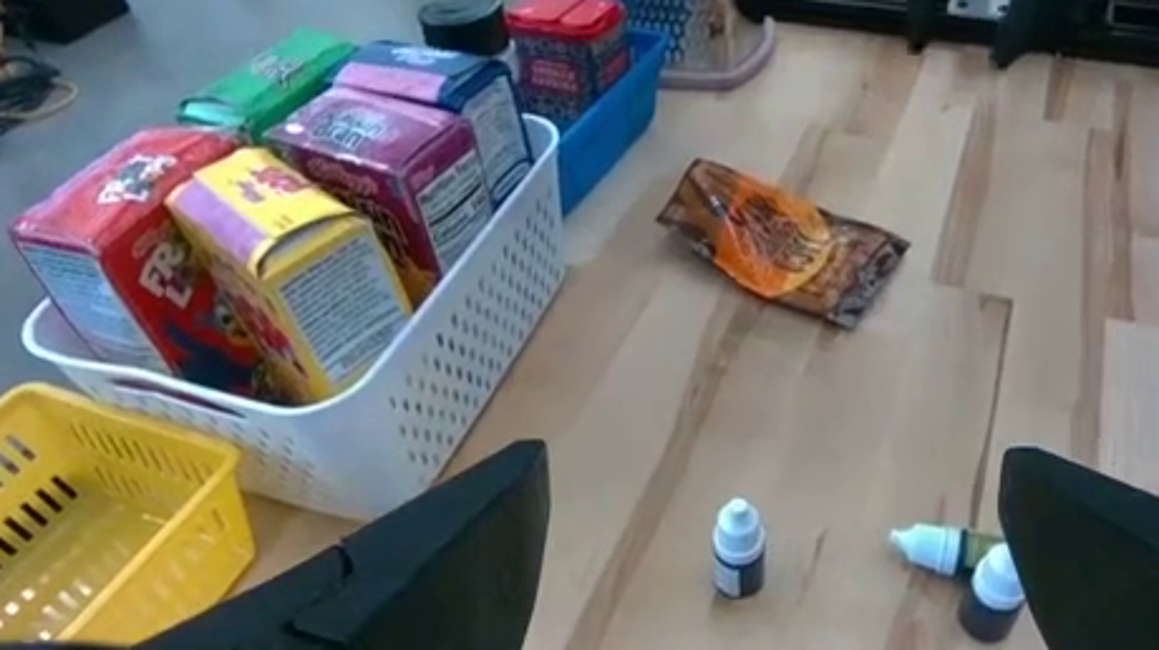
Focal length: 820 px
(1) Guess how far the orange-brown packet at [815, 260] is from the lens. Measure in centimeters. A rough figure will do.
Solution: 43 centimeters
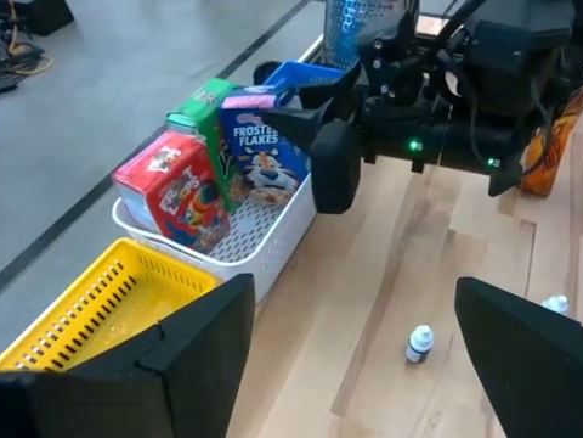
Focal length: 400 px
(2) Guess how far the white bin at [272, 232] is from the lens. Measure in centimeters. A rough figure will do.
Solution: 33 centimeters
